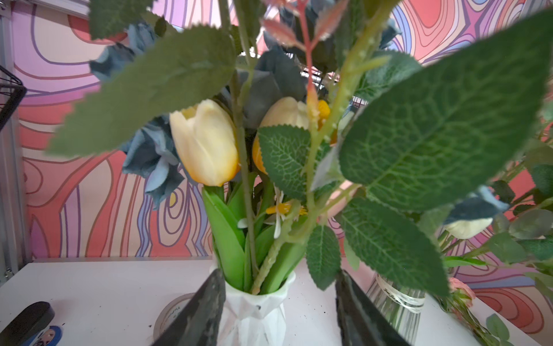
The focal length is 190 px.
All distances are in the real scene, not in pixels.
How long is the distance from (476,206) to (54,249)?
2.184 feet

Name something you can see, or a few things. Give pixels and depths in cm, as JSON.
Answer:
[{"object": "white vase", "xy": [258, 315], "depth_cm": 13.5}]

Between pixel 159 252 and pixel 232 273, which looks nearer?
pixel 232 273

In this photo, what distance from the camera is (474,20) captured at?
0.57 metres

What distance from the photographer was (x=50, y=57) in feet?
1.10

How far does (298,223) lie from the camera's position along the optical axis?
0.10 m

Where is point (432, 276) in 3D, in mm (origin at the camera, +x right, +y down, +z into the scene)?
(52, 33, 65)

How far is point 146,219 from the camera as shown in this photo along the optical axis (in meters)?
0.45

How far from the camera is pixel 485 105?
40 millimetres

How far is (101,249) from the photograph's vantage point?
0.44m

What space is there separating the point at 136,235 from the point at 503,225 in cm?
64.3

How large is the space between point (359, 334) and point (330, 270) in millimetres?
27

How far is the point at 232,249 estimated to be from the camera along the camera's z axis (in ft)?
0.41

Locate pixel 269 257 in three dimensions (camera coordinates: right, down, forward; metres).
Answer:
(-0.005, 0.049, 0.116)

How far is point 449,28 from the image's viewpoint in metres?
0.56

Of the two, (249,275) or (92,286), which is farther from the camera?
(92,286)

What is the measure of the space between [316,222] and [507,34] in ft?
0.26

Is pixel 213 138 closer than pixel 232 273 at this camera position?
Yes
